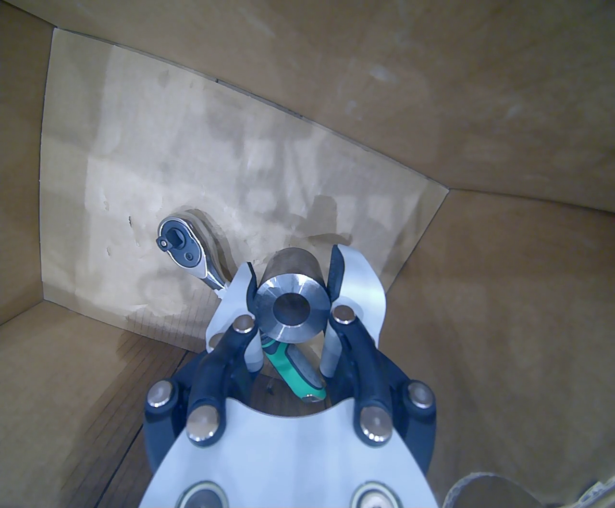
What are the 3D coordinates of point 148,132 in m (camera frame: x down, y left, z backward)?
(-0.082, 0.102, -0.148)

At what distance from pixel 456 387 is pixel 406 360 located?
4.0 cm

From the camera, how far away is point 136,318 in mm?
201

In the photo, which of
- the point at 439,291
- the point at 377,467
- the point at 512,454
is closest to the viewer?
the point at 377,467

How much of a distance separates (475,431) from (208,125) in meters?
0.212

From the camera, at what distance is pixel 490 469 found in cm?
8.1

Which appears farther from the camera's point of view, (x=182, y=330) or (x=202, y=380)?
(x=182, y=330)

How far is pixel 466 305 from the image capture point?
0.121m

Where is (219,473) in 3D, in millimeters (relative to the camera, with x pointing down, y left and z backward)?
(47, 18, -49)

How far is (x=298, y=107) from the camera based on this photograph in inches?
5.17

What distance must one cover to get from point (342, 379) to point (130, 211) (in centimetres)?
18.3

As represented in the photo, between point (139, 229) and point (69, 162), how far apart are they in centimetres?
6.6

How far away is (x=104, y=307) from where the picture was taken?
19.7cm

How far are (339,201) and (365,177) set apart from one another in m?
0.024

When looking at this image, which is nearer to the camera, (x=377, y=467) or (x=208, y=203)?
(x=377, y=467)

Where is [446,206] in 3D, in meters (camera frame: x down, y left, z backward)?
(-0.036, -0.104, -0.163)

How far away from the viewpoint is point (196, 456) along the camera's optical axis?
5.2 centimetres

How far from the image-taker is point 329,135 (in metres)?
0.148

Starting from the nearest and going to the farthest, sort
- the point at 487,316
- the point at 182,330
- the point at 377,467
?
the point at 377,467, the point at 487,316, the point at 182,330

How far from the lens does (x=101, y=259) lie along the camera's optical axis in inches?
7.16

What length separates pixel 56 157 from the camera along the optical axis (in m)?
0.153

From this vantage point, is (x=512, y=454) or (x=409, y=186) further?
(x=409, y=186)

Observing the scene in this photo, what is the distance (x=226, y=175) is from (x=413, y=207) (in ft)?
0.446
